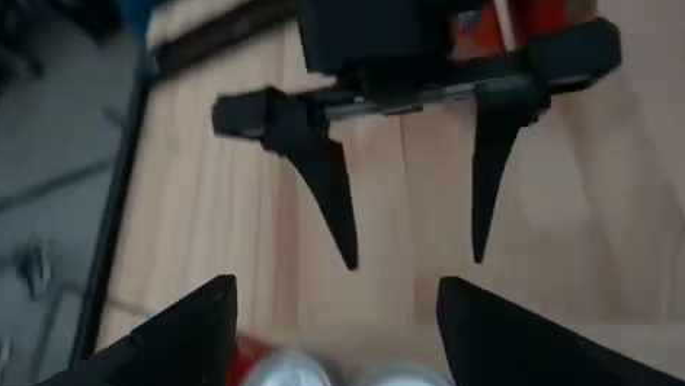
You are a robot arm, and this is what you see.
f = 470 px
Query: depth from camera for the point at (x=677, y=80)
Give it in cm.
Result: 37.2 cm
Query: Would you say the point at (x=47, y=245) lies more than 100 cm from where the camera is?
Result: yes
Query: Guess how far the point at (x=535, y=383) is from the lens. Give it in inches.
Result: 2.8 in
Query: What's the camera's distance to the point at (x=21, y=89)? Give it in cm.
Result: 318.0 cm
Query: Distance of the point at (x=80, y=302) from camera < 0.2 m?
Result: no
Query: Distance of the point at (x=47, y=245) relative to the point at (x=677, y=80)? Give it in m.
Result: 2.464 m
